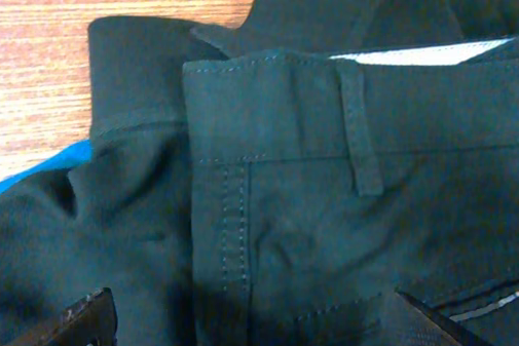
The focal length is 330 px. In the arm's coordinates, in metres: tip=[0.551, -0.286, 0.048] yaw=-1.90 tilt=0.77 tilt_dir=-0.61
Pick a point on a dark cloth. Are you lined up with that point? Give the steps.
Dark cloth: at (91, 226)
Where the gripper would land if lowered straight down: (240, 303)
Error right in the picture ~ -0.053 m
Error up in the picture ~ 0.026 m
Picture right, in the arm's axes = (cos(yaw), sin(yaw)) = (cos(-1.90), sin(-1.90)) = (-0.323, -0.946)
Picture up, in the arm's axes = (-sin(yaw), cos(yaw)) = (0.946, -0.323)
Move = error right * picture right + error up * picture up = -0.053 * (-0.323, -0.946) + 0.026 * (0.946, -0.323) = (0.042, 0.042) m
Goal = tip + move = (0.551, -0.286) + (0.042, 0.042) = (0.593, -0.244) m
Distance to move = sqrt(0.042**2 + 0.042**2) = 0.059 m
Lined up (within 0.02 m)? 0.059 >= 0.02, so no
